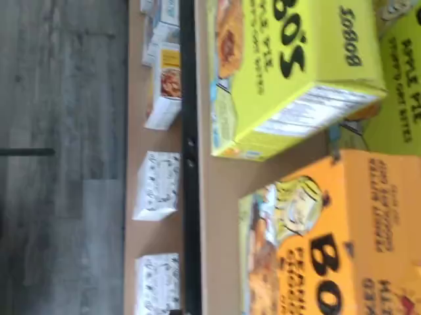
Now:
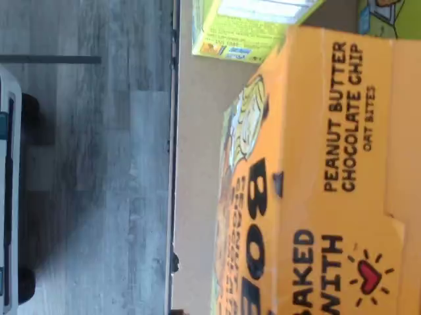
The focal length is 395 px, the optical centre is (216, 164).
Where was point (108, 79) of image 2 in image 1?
[61, 170]
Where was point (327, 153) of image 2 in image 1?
[375, 228]
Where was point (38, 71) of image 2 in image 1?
out of view
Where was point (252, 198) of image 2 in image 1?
[319, 261]
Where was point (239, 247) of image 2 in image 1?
[304, 300]
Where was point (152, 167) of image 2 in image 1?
[105, 255]
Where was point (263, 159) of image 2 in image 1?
[330, 233]
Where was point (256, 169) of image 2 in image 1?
[319, 241]
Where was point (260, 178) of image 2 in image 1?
[327, 246]
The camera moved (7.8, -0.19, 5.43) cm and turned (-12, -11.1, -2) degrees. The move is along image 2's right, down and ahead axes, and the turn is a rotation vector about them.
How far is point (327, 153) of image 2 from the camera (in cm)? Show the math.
Match in image 1: (375, 228)
Lens distortion: small
Without the rotation = (375, 228) rotated by (12, 11.1, 2) degrees = (469, 154)
Parallax in x = 469 - 327 = 142 px
Pixels from centre = 469 - 216 = 253 px
Depth = (focal length * move right - pixels from centre * move ahead) / parallax = (395 * 7.8 - 253 * 5.43) / 142 = (3081 - 1373.79) / 142 = 1707.21 / 142 = 12.0 cm
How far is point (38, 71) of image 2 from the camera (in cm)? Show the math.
Match in image 1: out of view, so can't triangulate
Depth by eye: about 95.7 cm
